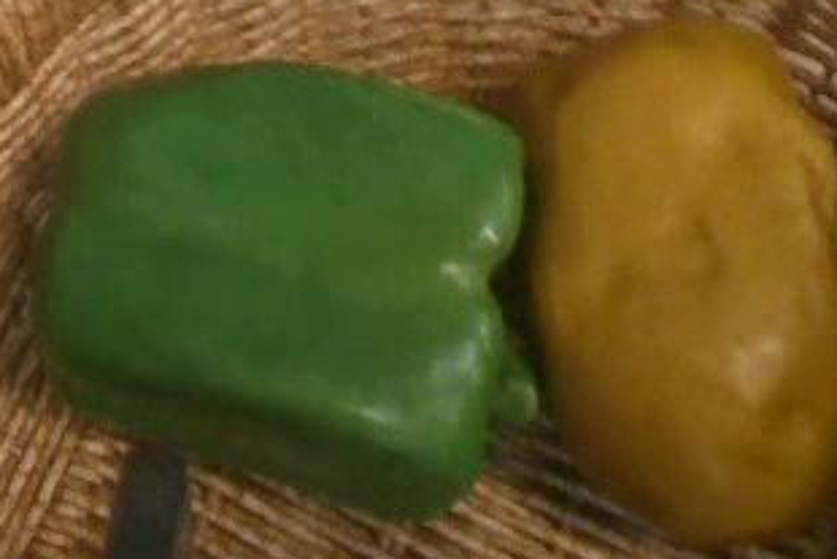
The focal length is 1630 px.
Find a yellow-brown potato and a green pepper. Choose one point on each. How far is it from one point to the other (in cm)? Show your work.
Yellow-brown potato: pixel (695, 274), depth ≈ 26.6 cm
Green pepper: pixel (282, 274), depth ≈ 25.4 cm
Offset across the image ≈ 6.7 cm
Depth offset = 26.6 - 25.4 = 1.2 cm
Straight-line distance = √(offset across the image² + depth offset²) = √(6.7² + 1.2²) = 6.8 cm
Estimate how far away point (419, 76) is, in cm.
33.4
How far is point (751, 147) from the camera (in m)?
0.274
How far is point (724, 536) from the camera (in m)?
0.272
